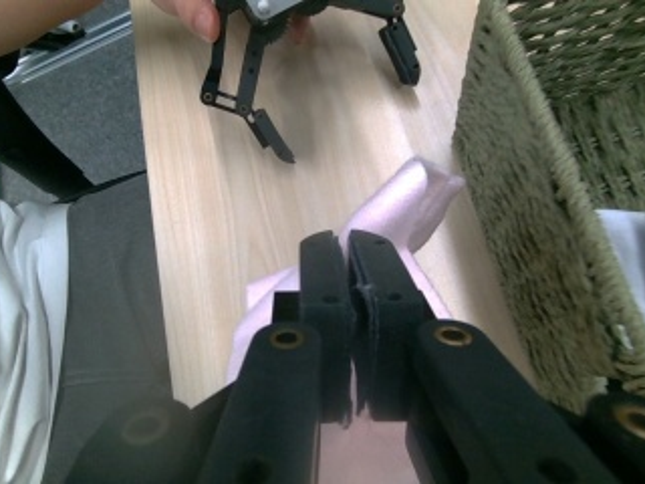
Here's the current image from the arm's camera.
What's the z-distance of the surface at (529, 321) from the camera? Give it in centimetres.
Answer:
22.1 centimetres
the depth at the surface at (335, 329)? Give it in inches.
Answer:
3.1 inches
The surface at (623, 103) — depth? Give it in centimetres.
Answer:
26.1 centimetres
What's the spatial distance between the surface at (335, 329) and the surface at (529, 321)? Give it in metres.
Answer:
0.175 metres
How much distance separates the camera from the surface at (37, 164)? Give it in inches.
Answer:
20.1 inches
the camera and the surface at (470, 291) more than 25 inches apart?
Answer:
Nope
